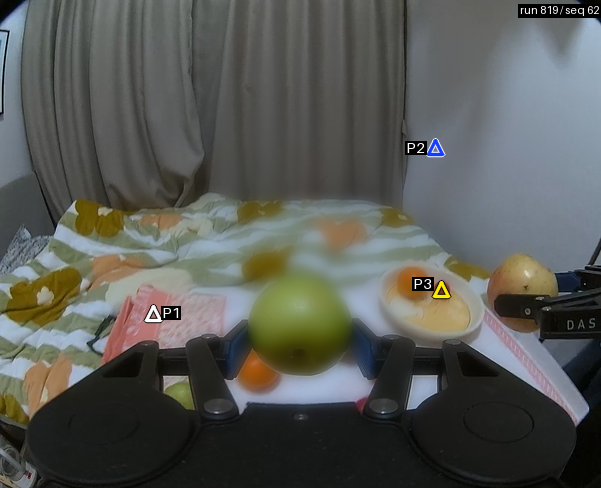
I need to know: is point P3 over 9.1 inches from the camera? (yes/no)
yes
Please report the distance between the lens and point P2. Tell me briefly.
45.0 inches, roughly.
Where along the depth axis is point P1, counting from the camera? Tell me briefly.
17.2 inches.
